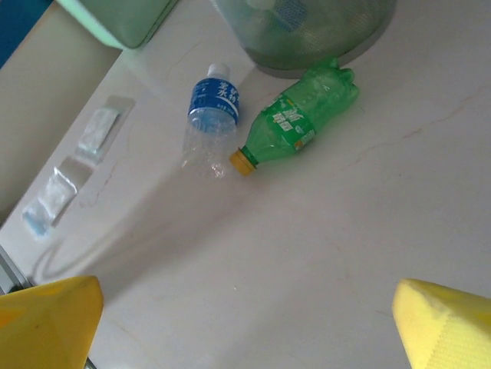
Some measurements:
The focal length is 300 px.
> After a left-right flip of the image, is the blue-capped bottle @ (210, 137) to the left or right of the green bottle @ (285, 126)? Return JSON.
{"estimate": "right"}
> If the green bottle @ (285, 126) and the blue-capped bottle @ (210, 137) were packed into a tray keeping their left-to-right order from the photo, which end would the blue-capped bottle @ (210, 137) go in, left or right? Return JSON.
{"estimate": "left"}
